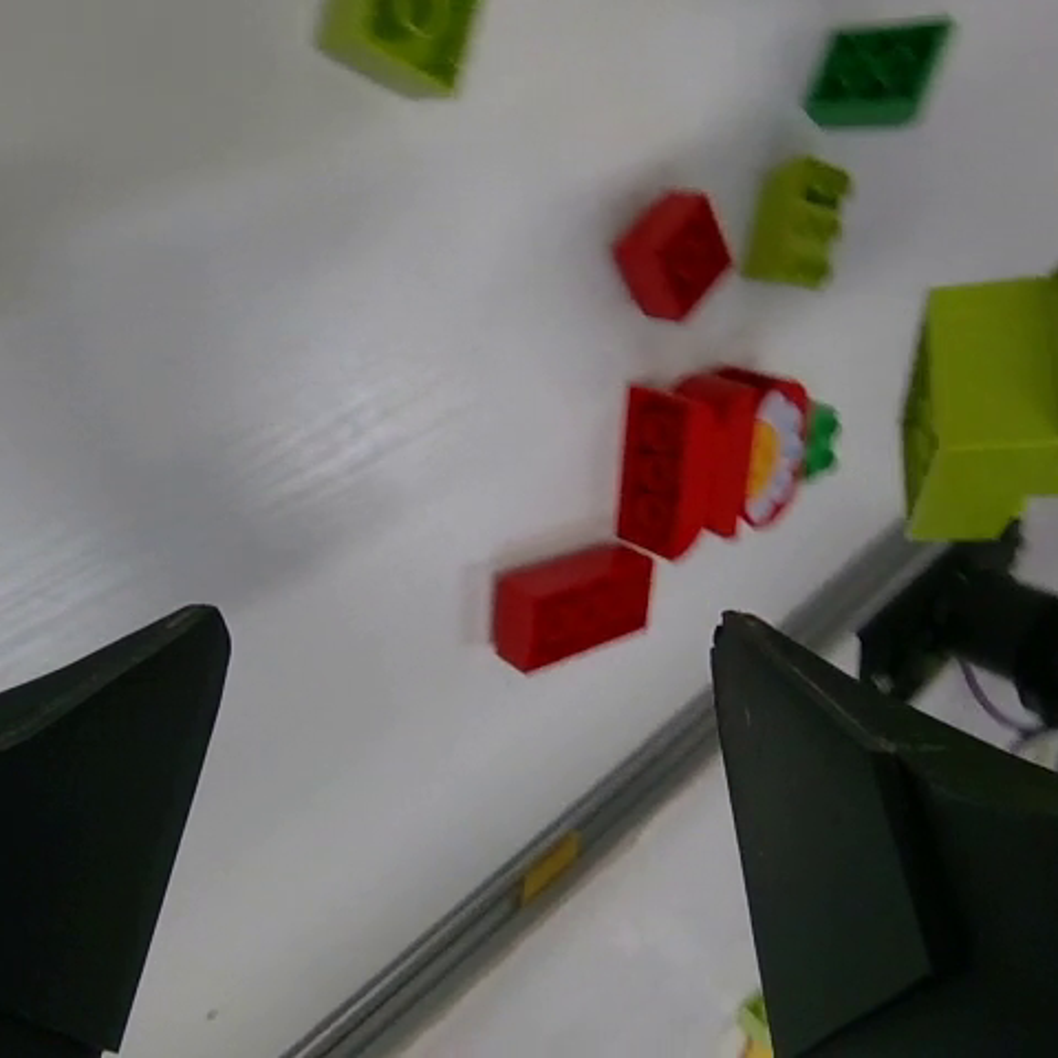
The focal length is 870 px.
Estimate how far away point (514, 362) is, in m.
0.291
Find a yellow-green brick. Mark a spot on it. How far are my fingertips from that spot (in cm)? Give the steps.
Where the fingertips would meet: pixel (454, 634), depth ≈ 14.9 cm
Yellow-green brick: pixel (408, 45), depth ≈ 21.3 cm
Forward = object depth − fingertip depth = 21.3 − 14.9 = 6.4 cm
Right of the fingertips ≈ -1.4 cm
Down from the fingertips ≈ -13.9 cm
Distance = √(forward² + right² + down²) = √(6.4² + (-1.4)² + (-13.9)²) = 15.4 cm
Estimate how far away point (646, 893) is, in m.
0.457
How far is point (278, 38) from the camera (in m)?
0.212
